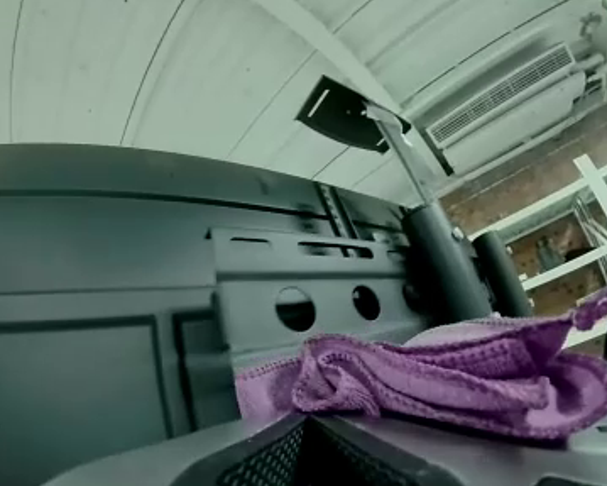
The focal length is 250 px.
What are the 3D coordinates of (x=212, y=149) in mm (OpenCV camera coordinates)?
(-632, -667, 1736)

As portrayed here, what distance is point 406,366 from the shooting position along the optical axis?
0.084 m

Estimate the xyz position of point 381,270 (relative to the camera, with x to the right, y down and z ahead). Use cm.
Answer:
(7.1, 2.4, 22.7)

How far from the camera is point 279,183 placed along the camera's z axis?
1.324ft

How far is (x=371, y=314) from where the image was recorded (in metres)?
0.201

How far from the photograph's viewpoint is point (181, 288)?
210 mm

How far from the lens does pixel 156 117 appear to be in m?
1.393

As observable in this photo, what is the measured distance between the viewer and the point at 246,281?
5.91 inches

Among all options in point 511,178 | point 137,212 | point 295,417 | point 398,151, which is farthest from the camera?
point 511,178

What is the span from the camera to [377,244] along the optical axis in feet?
0.799

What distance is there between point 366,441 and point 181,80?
66.56 inches

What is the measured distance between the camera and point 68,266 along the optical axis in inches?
6.66

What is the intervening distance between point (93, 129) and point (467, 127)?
2499mm

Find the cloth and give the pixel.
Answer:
[450, 376]

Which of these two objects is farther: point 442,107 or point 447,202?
point 447,202

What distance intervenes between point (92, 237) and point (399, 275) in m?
0.291

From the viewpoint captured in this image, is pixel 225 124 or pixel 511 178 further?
pixel 511 178

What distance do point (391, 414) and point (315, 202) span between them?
34.0cm
